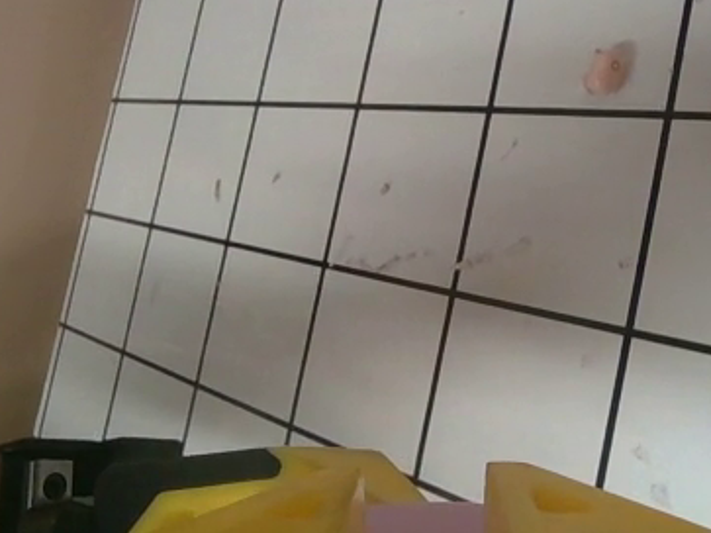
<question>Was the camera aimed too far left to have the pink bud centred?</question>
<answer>yes</answer>
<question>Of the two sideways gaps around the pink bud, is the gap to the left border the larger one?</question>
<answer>yes</answer>
